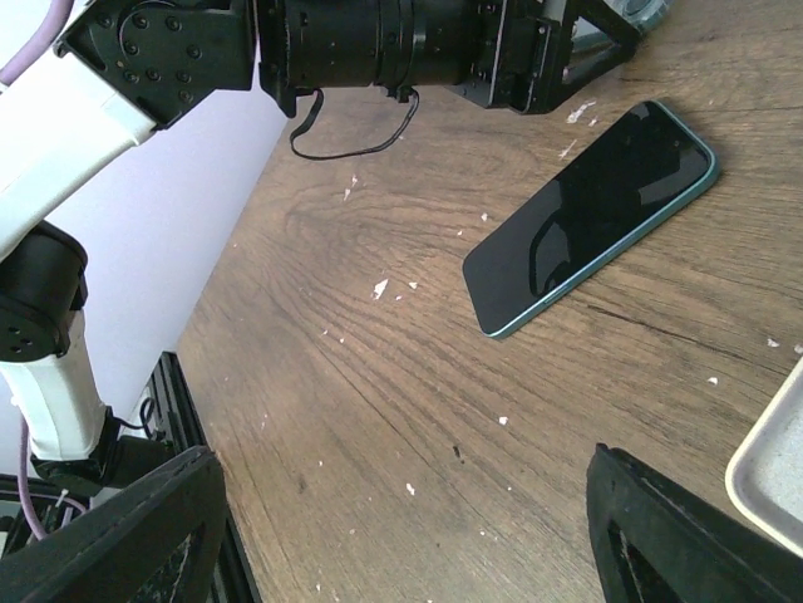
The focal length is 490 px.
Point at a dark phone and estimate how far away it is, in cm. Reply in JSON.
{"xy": [648, 166], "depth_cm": 24.6}
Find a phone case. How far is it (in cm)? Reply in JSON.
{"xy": [712, 175], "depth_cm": 22.0}
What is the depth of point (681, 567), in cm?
7.4
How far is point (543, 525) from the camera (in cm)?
22.8
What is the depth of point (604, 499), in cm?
9.2
